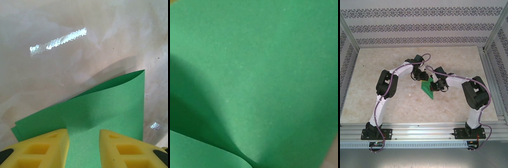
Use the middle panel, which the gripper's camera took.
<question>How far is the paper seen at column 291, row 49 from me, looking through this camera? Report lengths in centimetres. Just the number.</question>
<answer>8.1</answer>
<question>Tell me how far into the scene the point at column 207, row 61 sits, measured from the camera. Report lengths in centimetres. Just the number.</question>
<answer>9.3</answer>
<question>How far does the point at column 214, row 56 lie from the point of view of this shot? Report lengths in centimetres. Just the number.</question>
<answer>9.2</answer>
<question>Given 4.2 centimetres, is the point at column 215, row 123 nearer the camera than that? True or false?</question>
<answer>False.</answer>
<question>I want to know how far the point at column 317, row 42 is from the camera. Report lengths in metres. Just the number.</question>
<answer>0.077</answer>
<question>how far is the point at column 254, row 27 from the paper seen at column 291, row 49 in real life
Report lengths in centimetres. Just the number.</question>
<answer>1.5</answer>
